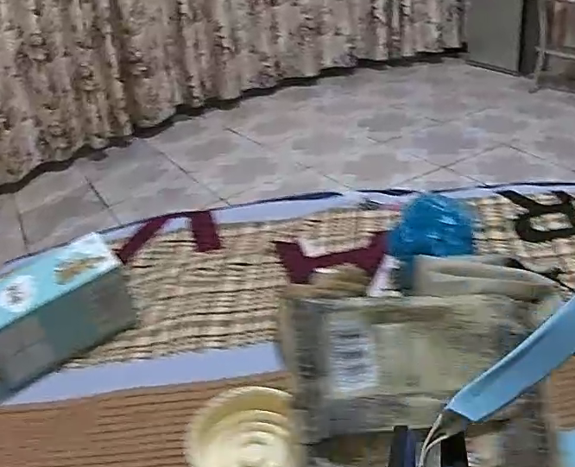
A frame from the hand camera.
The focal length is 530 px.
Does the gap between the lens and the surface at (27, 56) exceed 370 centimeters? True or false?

false

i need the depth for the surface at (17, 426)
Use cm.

28.8 centimeters

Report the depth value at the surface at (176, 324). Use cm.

34.8 centimeters

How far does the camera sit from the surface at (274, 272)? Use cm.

38.5 centimeters

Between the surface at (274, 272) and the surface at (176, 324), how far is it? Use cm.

8.1 centimeters

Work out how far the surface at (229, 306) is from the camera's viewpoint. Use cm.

35.7 centimeters

